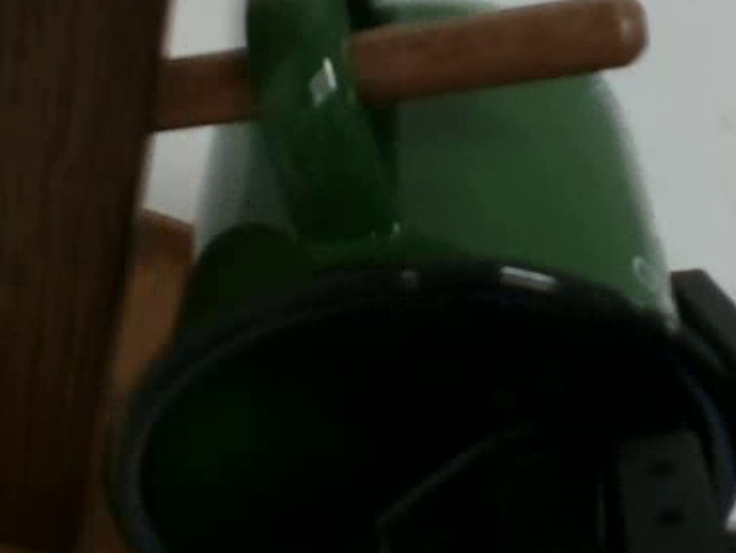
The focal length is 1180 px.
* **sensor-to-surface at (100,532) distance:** 225 millimetres
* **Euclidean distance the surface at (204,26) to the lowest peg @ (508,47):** 200 millimetres
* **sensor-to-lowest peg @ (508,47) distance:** 136 millimetres
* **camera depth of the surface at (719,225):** 324 millimetres
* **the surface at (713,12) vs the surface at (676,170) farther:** the surface at (713,12)
